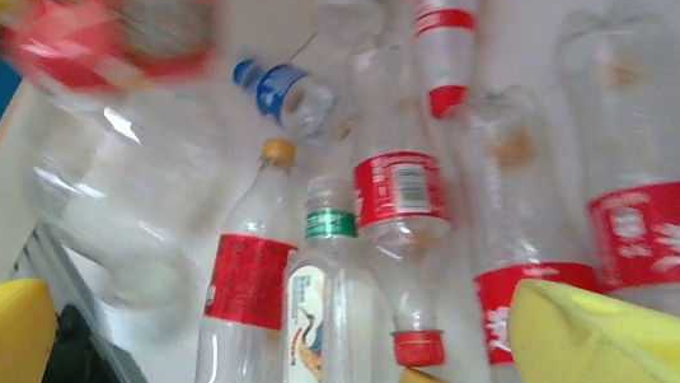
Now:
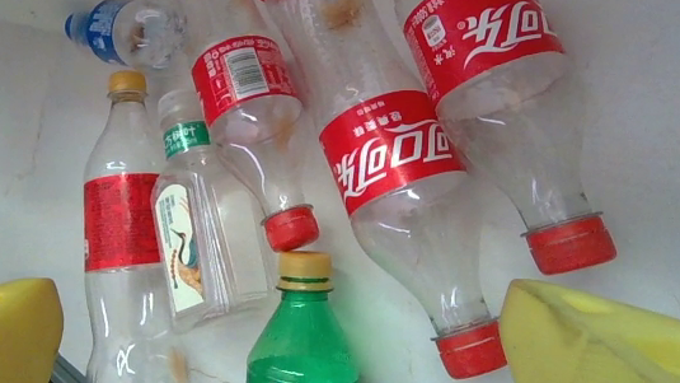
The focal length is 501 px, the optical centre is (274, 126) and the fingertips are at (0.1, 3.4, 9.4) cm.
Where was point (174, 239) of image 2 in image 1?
[302, 318]
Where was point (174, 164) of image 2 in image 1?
[314, 246]
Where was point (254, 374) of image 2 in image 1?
out of view
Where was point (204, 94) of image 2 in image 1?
[363, 194]
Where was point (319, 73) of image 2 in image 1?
[485, 211]
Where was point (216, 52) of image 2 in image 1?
[386, 161]
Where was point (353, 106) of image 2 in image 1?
[521, 261]
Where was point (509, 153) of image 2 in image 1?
out of view
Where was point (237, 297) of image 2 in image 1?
out of view
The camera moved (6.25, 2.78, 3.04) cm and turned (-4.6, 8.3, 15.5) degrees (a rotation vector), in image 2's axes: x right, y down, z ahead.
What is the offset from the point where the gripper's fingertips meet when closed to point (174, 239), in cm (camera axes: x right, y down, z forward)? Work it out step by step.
In image 1: (302, 318)
Lens distortion: small
Without the rotation = (302, 318) rotated by (4.6, -8.3, -15.5) degrees = (274, 269)
Parallax in x = 274 - 174 = 100 px
Pixels from centre = 274 - 274 = 0 px
Depth = (focal length × move right - pixels from centre × move ahead) / parallax = (501 × 6.25 - 0 × 3.04) / 100 = (3131.25 - 0) / 100 = 3131.25 / 100 = 31.3 cm
Right of the camera = (x - centre x) × depth / focal length = (174 - 274) × 31.3 / 501 = -6.2 cm
Down from the camera = (y - centre y) × depth / focal length = (239 - 126) × 31.3 / 501 = 7.1 cm
Offset = (right, down, depth) - fingertips = (-6.2, 7.1, 31.3) - (0.1, 3.4, 9.4) = (-6.3, 3.7, 21.9) cm
Between the fingers? no
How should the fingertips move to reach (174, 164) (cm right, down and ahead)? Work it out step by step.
In image 1: (314, 246)
Lens distortion: small
Without the rotation = (314, 246) rotated by (4.6, -8.3, -15.5) degrees = (267, 199)
Parallax in x = 267 - 174 = 93 px
Pixels from centre = 267 - 274 = -7 px
Depth = (focal length × move right - pixels from centre × move ahead) / parallax = (501 × 6.25 - (-7) × 3.04) / 93 = (3131.25 - (-21.28)) / 93 = 3152.53 / 93 = 33.9 cm
Right of the camera = (x - centre x) × depth / focal length = (174 - 274) × 33.9 / 501 = -6.8 cm
Down from the camera = (y - centre y) × depth / focal length = (164 - 126) × 33.9 / 501 = 2.6 cm
Offset = (right, down, depth) - fingertips = (-6.8, 2.6, 33.9) - (0.1, 3.4, 9.4) = (-6.9, -0.8, 24.5) cm
Between the fingers? no
